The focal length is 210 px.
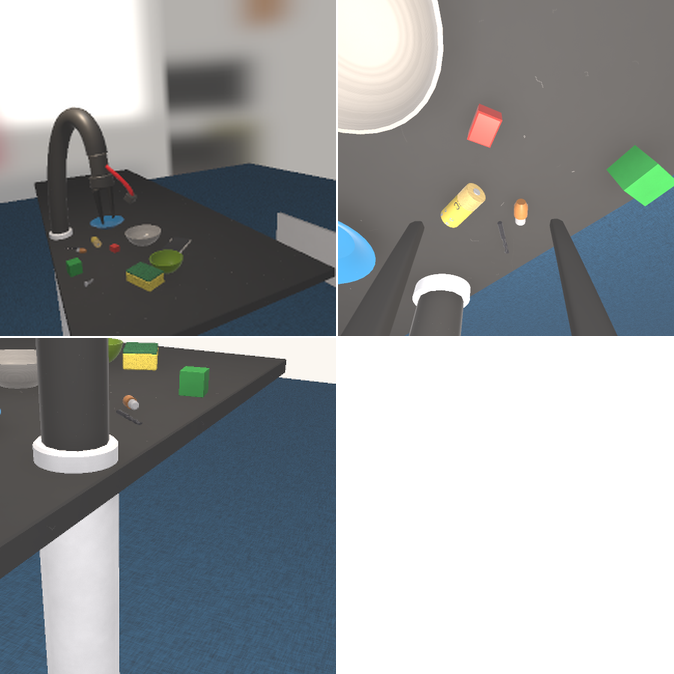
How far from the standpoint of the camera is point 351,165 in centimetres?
21.6

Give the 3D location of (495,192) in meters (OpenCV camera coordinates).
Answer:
(-0.012, 0.028, 0.248)

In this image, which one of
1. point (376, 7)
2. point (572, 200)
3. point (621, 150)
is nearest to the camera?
point (376, 7)

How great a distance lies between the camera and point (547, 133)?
0.690 ft

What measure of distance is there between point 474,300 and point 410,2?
97.04 inches

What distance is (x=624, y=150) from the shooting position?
227 millimetres

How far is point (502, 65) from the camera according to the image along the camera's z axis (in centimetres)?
17.4

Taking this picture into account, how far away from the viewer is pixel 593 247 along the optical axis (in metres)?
1.766

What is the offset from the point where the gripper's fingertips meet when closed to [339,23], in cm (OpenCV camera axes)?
(-10.7, -13.1, 3.7)

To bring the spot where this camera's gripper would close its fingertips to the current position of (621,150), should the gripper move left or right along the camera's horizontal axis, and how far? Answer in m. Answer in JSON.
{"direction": "right", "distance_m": 0.134}

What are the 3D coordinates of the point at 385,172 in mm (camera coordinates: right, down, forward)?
(-127, 5, 223)

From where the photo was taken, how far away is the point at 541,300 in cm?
222.2

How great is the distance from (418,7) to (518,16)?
6.9 cm

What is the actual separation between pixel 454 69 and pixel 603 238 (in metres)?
1.854

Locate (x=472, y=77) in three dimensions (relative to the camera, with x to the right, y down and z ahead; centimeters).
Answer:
(-2.8, -7.6, 17.7)

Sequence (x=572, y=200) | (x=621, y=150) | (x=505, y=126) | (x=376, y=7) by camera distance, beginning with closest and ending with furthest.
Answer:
(x=376, y=7) < (x=505, y=126) < (x=621, y=150) < (x=572, y=200)

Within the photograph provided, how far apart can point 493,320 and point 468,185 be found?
108.88 inches

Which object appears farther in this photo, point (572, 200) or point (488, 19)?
point (572, 200)

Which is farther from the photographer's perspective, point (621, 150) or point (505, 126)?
point (621, 150)

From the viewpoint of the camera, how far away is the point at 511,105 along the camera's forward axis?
0.193 m

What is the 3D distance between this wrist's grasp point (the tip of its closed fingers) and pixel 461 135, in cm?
11.6

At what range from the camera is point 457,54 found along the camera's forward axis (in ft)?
0.549

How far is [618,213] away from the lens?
1.555 m

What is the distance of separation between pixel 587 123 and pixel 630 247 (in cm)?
200.2

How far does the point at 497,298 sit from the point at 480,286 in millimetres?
2086

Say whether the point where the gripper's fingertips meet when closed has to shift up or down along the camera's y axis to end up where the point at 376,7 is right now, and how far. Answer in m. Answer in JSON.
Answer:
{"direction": "up", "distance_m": 0.140}

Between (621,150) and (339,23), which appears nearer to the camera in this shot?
(339,23)
